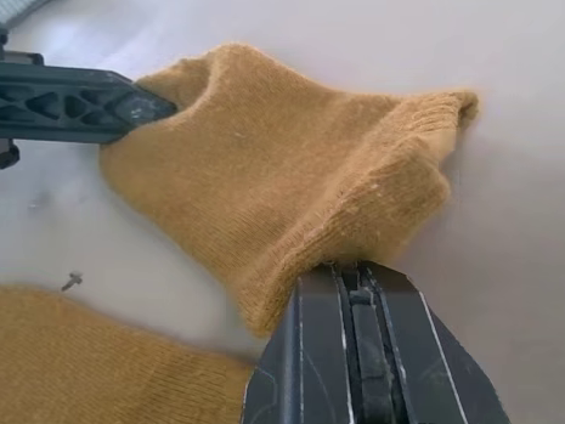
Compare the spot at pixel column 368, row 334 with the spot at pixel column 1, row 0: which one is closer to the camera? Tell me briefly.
Should be the spot at pixel column 368, row 334.
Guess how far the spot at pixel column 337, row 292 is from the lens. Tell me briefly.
Approximately 3.0 in.
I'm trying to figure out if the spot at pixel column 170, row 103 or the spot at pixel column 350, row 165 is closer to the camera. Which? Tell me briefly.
Closer: the spot at pixel column 350, row 165
